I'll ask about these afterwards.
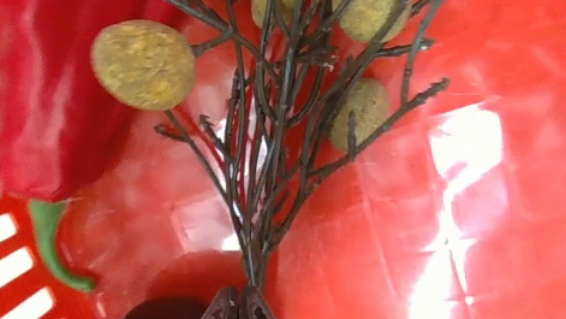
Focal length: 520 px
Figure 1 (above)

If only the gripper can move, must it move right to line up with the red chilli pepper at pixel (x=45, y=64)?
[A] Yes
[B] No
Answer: [B] No
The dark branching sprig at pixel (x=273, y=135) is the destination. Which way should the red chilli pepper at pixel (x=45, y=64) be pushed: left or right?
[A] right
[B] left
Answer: [A] right
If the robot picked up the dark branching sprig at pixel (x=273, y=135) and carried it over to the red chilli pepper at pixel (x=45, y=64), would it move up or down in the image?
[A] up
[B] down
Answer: [A] up
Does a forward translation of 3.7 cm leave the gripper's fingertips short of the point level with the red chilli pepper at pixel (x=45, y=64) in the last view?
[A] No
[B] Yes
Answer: [B] Yes
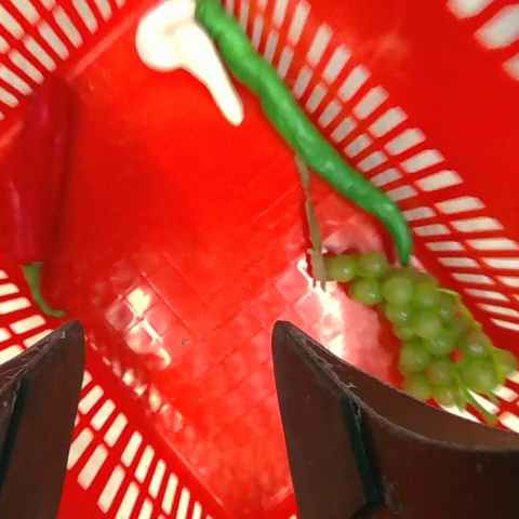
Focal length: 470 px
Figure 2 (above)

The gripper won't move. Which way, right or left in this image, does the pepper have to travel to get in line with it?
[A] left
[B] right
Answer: [B] right
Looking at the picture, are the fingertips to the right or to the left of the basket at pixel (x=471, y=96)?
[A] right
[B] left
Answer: [B] left
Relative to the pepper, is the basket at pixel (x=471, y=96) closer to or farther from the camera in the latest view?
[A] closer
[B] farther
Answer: [A] closer
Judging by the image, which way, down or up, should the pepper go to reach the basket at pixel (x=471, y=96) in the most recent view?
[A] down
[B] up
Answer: [B] up
